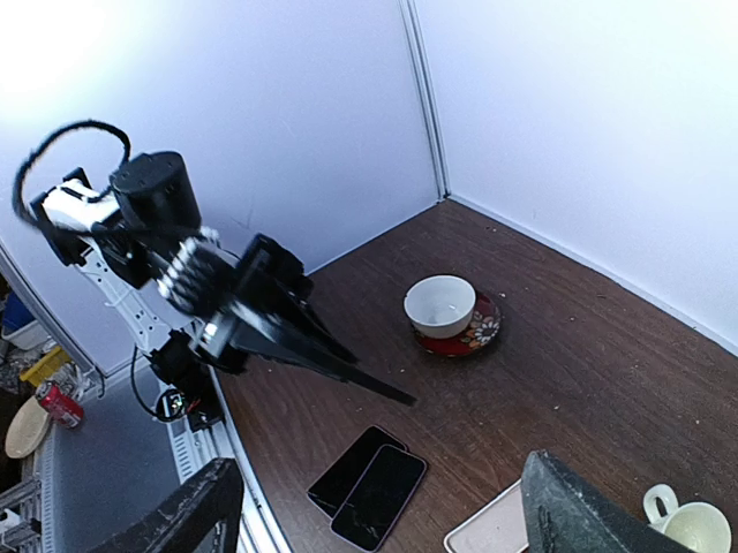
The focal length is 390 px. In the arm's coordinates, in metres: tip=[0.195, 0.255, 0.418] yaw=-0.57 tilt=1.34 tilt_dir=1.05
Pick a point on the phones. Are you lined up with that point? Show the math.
Phones: pixel (371, 487)
Going straight down, the gripper lands: below the image
Offset right in the image ≈ -0.099 m
Offset up in the image ≈ 0.161 m
Image right, in the arm's axes = (cos(yaw), sin(yaw)) = (cos(-0.57), sin(-0.57)) = (0.842, -0.540)
Image up, in the arm's axes = (-sin(yaw), cos(yaw)) = (0.540, 0.842)
Move = offset right × image right + offset up × image up = -0.099 × (0.842, -0.540) + 0.161 × (0.540, 0.842) = (0.004, 0.189) m
New position = tip + move = (0.195, 0.255) + (0.004, 0.189) = (0.199, 0.444) m
Length of the move = √(0.004² + 0.189²) = 0.189 m
Lined up (within 0.02 m)? 0.189 ≥ 0.02, so no
